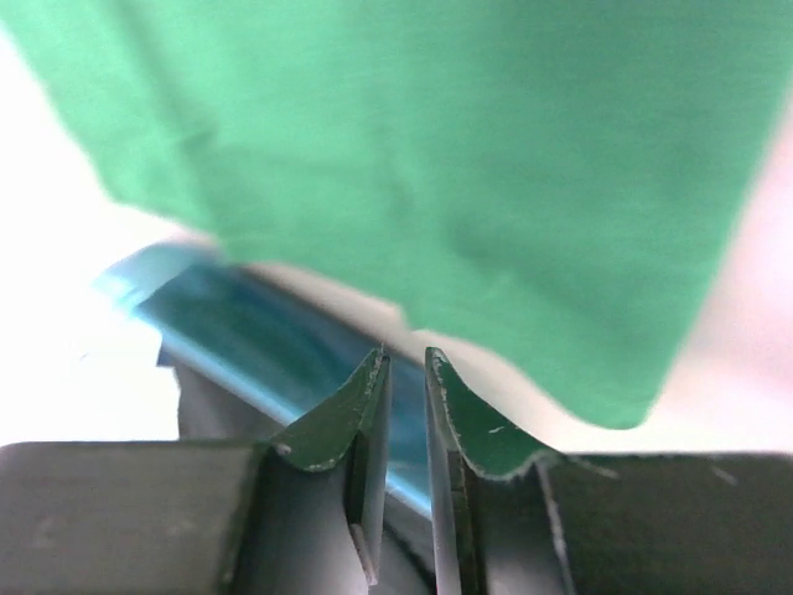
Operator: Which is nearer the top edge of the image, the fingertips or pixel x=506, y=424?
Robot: the fingertips
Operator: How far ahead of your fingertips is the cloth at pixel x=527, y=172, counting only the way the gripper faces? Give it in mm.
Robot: 45
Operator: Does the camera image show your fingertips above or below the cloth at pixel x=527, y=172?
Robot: below
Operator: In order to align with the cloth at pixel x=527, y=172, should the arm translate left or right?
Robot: right
